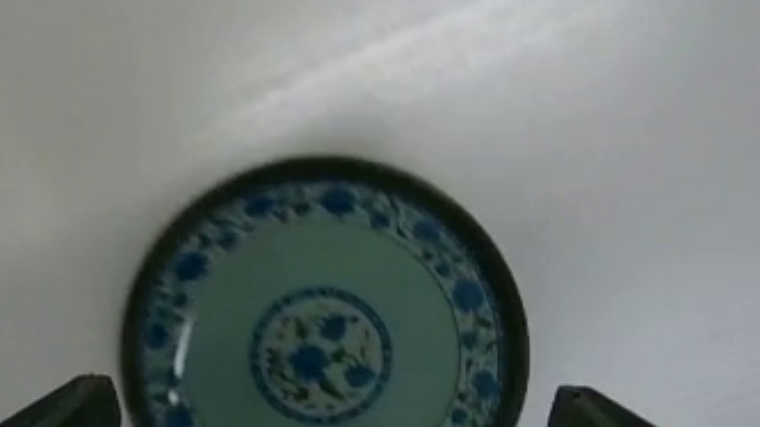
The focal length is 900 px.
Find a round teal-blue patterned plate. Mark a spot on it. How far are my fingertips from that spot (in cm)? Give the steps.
Where the fingertips would meet: pixel (325, 404), depth ≈ 14.9 cm
Round teal-blue patterned plate: pixel (329, 336), depth ≈ 34.2 cm
Forward = object depth − fingertip depth = 34.2 − 14.9 = 19.3 cm
Right of the fingertips ≈ -0.2 cm
Down from the fingertips ≈ 0.2 cm
Distance = √(forward² + right² + down²) = √(19.3² + (-0.2)² + 0.2²) = 19.3 cm
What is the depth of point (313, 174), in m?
0.33
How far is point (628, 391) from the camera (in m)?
0.35
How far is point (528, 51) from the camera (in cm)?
32.8
